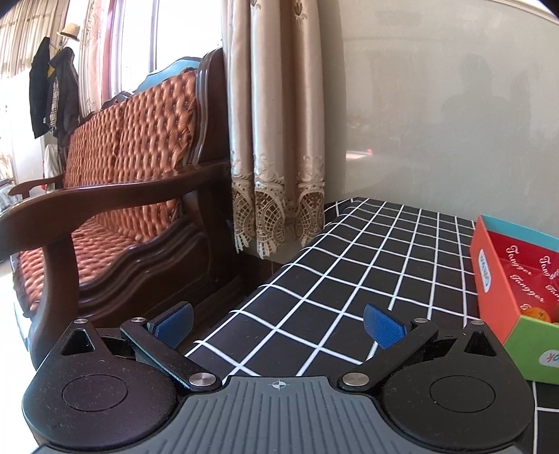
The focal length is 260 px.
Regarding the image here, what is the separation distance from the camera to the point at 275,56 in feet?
1.395

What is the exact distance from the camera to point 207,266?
2.169 feet

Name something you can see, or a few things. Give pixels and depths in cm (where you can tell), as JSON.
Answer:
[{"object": "beige curtain", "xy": [276, 122], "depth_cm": 48.6}, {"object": "orange fruit", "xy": [538, 313]}, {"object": "box", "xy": [496, 276], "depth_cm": 16.4}]

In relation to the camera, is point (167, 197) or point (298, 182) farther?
point (298, 182)

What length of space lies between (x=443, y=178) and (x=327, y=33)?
1.420 feet

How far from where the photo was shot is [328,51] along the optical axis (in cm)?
49.0

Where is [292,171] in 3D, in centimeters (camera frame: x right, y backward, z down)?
(2.8, -56.4, -15.4)

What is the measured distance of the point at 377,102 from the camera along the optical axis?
48.6cm

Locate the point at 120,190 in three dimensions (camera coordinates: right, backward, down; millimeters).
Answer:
(-272, -380, -87)

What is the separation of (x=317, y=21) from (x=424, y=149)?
0.367 m

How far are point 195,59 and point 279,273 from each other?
699 millimetres

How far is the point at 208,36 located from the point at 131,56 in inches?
31.29

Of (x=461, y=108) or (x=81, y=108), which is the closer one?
(x=461, y=108)

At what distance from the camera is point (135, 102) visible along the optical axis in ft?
2.398

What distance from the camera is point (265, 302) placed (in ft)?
0.759

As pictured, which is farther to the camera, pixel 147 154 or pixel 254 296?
pixel 147 154

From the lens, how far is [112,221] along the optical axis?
0.877 m

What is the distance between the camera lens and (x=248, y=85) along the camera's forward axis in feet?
1.510
